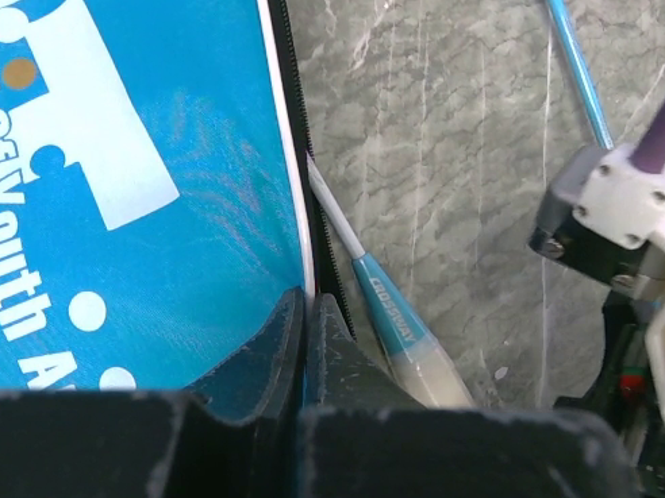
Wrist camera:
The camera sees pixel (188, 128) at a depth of 8 inches.
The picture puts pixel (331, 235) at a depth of 10 inches.
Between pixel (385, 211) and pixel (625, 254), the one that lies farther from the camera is pixel (385, 211).
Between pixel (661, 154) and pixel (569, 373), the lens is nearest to pixel (661, 154).
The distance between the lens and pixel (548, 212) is 6 inches.
